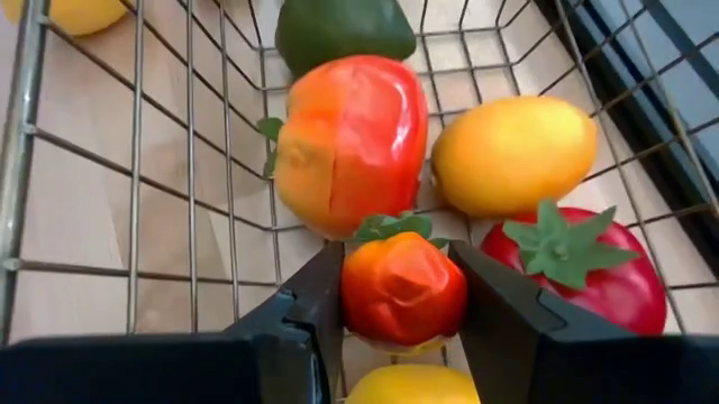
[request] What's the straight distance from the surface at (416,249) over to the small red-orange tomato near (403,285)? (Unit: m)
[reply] 0.009 metres
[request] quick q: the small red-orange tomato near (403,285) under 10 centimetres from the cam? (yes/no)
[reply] yes
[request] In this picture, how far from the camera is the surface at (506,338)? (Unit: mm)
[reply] 70 millimetres
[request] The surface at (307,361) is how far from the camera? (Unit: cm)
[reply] 6.1 centimetres
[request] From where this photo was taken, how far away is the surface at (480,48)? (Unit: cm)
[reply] 23.2 centimetres
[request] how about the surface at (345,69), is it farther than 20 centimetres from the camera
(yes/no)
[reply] no
